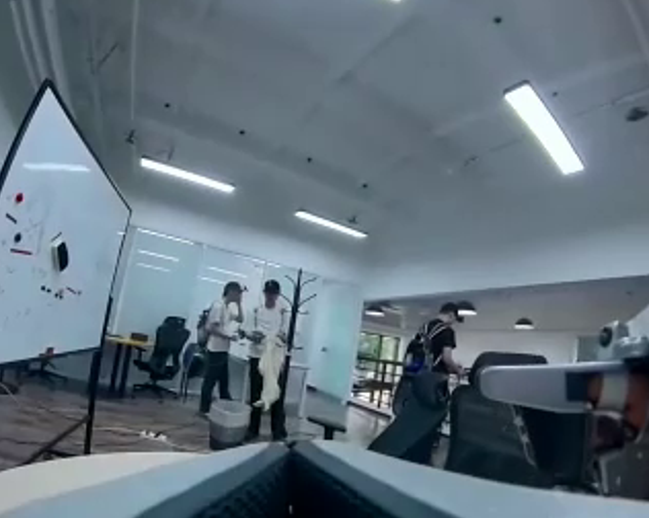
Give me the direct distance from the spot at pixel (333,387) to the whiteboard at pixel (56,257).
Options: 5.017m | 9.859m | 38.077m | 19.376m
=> 5.017m
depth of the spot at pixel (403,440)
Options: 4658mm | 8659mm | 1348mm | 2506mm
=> 1348mm
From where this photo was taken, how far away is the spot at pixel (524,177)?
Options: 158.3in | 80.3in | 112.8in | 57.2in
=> 158.3in
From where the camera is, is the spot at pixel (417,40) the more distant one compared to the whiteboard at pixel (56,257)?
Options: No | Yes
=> Yes
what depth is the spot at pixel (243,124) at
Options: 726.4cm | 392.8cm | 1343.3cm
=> 392.8cm
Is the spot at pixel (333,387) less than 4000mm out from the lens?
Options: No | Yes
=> No
